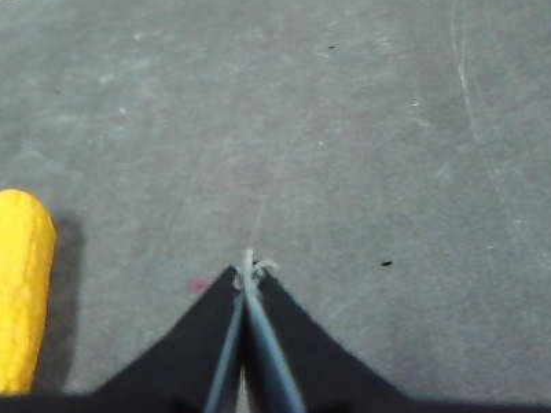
Q: Depth order question: does the spot at (217, 286) come after the spot at (171, 131) going away from the camera?
A: Nope.
Q: Depth order question: does the spot at (429, 224) come after the spot at (21, 88) going away from the camera?
A: Nope.
Q: Depth order question: does the spot at (29, 163) come after the spot at (120, 246) going away from the camera?
A: Yep.
